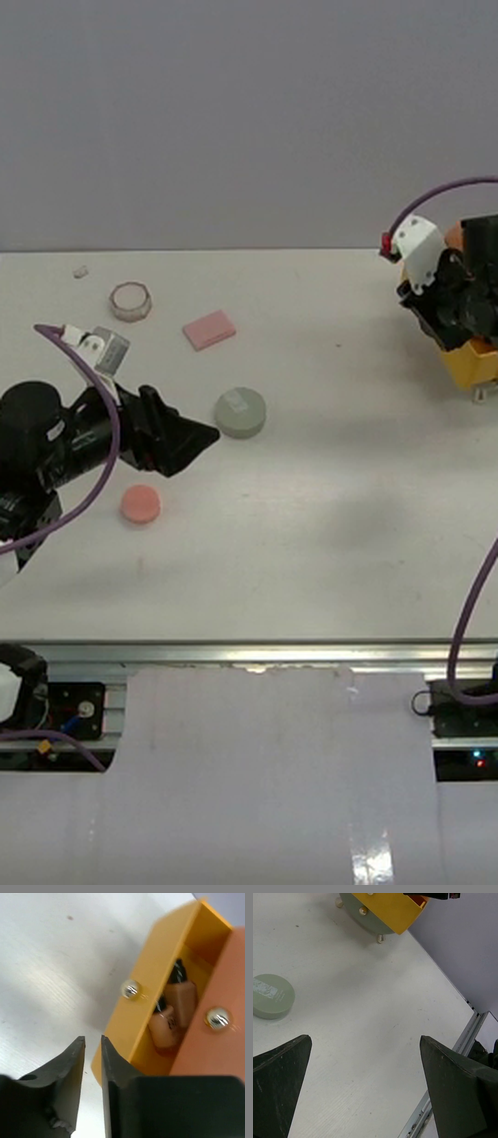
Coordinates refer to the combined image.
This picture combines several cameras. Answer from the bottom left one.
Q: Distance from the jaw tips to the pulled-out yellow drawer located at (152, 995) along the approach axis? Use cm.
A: ~6.2cm.
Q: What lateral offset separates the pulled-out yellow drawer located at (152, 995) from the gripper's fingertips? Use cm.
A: Right 5.7cm.
